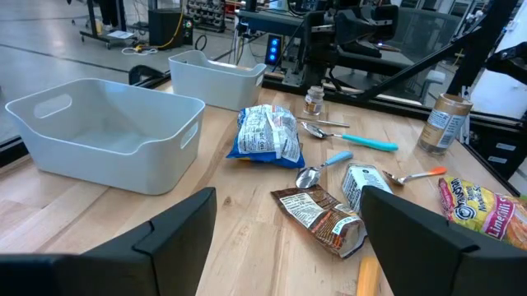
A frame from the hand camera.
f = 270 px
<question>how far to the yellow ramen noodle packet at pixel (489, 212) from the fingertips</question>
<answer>about 33.3 cm</answer>
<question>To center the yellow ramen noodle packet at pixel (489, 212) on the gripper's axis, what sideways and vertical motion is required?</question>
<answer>25.6 cm right, then 12.2 cm down</answer>
